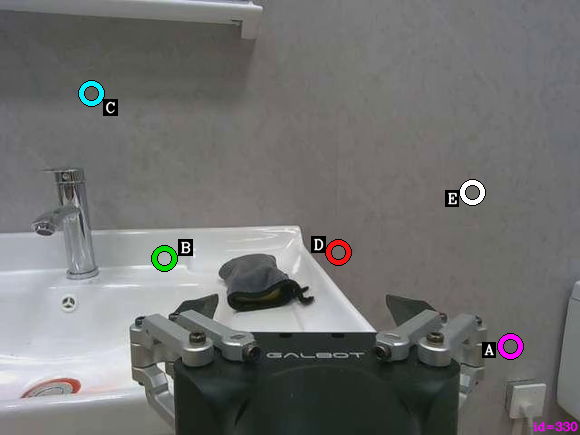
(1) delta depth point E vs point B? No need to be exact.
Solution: Close to 4 in.
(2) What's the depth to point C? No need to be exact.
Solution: It's roughly 25 in from the lens.
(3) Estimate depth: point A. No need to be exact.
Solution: Point A sits about 34 in away.
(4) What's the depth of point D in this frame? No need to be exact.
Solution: Point D sits about 30 in away.
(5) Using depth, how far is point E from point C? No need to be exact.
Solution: ~32 in
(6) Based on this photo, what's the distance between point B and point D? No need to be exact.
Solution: Somewhere around 14 in.
